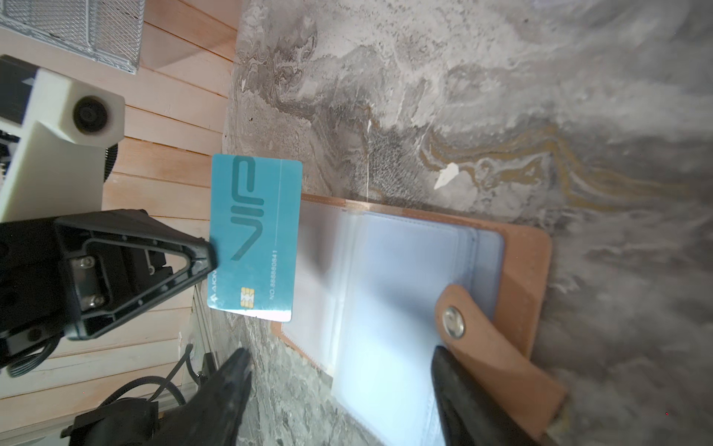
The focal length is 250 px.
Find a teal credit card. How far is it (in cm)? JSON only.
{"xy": [256, 186], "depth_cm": 12.7}
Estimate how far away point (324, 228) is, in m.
0.158
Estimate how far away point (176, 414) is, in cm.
6.4
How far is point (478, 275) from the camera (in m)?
0.088
